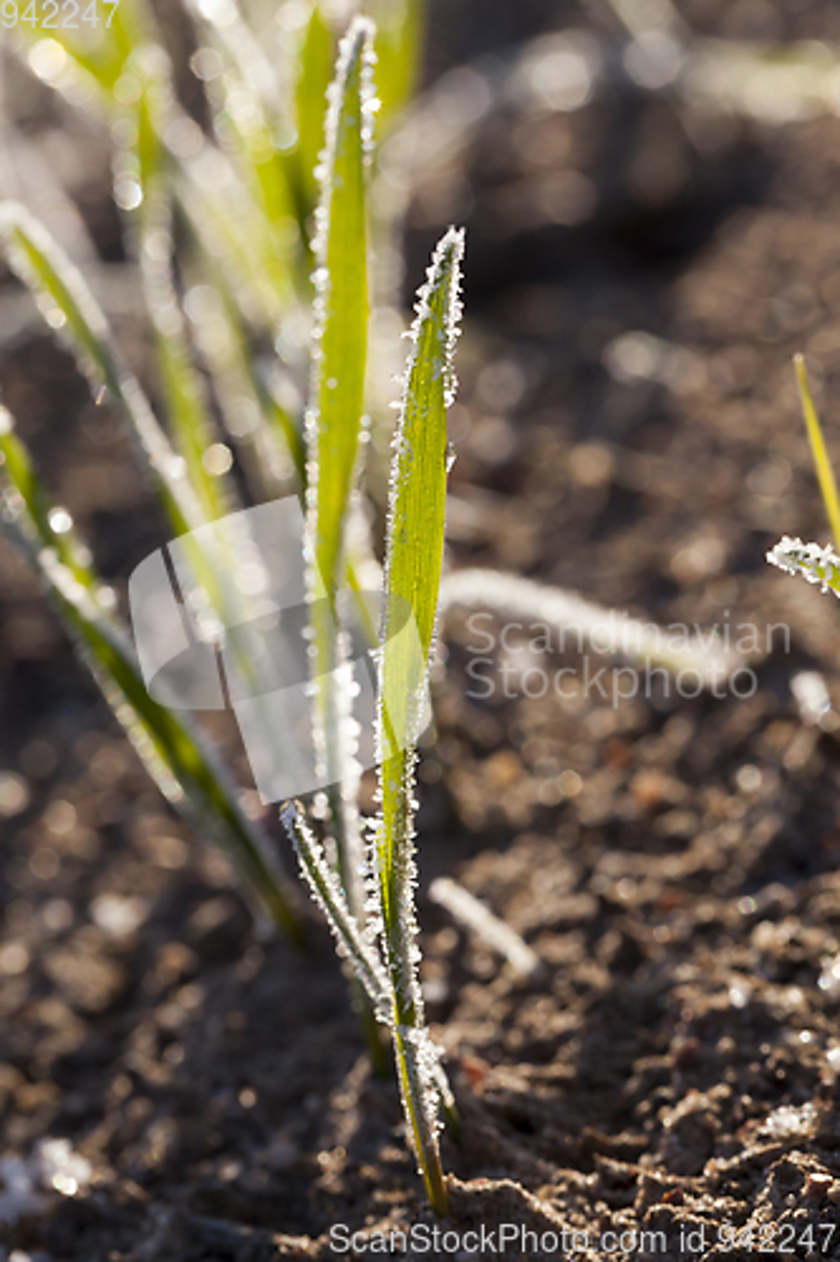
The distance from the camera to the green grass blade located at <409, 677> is 5.3 inches.
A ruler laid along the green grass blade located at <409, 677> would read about 3.1 inches.
